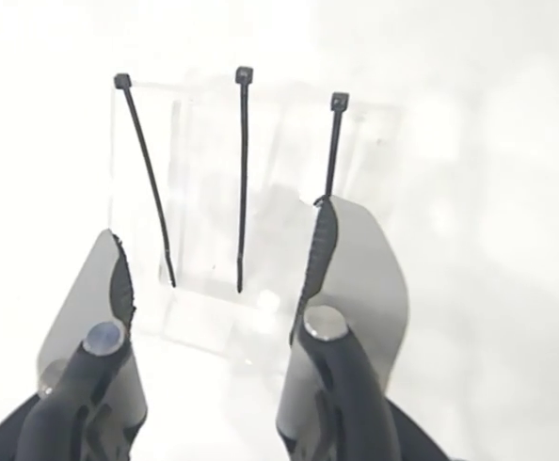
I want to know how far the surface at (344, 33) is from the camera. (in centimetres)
15.2 cm
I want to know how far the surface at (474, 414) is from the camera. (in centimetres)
17.7 cm
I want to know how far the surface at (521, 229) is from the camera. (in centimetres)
15.7 cm
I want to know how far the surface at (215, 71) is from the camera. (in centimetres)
16.6 cm
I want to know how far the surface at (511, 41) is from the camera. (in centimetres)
14.3 cm
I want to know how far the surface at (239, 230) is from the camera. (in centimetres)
18.1 cm
